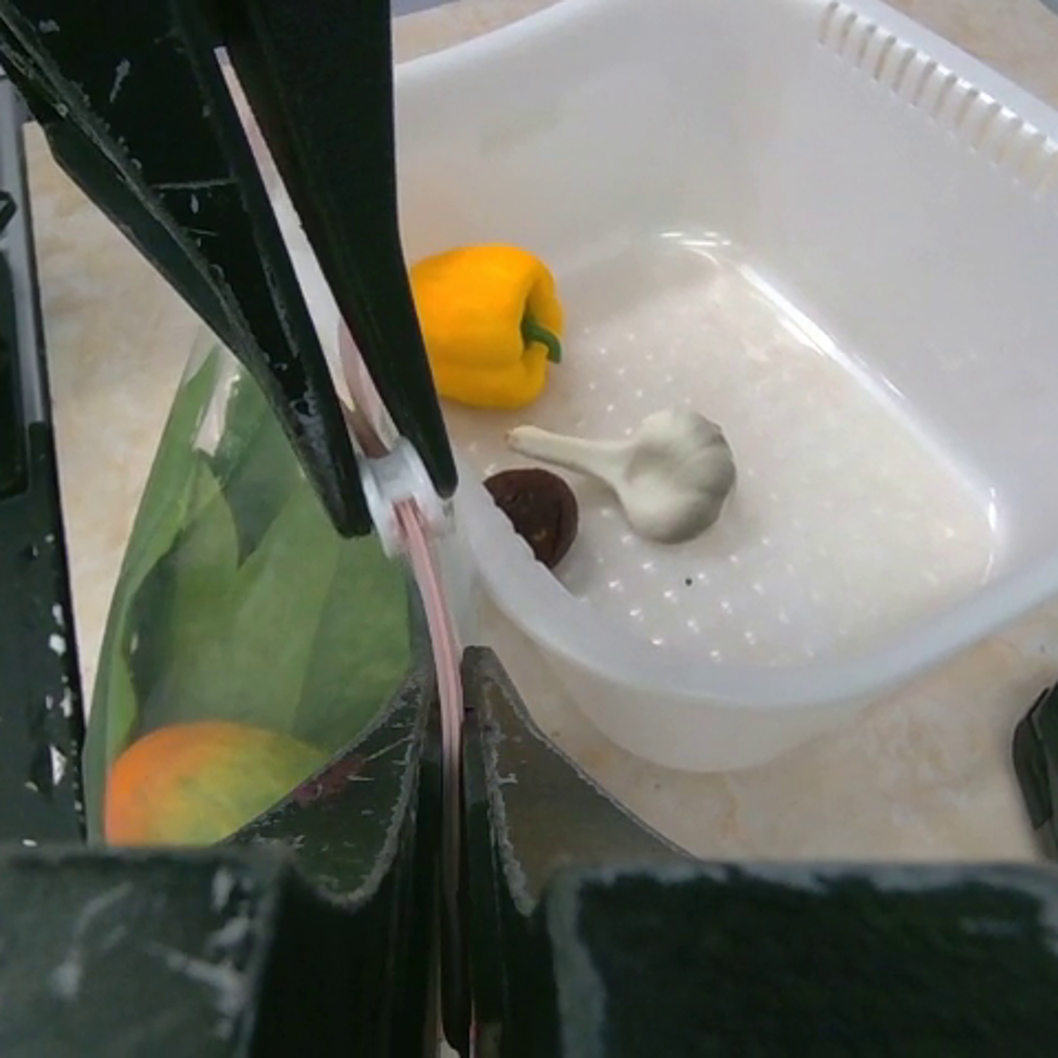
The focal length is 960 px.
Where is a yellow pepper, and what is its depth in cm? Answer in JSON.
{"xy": [486, 296], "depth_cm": 45.2}
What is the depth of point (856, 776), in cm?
38.7
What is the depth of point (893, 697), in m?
0.402
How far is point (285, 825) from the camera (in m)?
0.082
